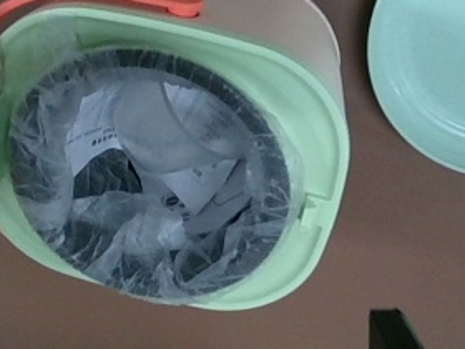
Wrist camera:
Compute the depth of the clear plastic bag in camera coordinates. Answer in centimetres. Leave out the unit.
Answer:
31.0
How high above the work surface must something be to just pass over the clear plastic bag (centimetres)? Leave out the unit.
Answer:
18.4
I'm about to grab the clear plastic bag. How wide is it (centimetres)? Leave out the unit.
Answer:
13.7
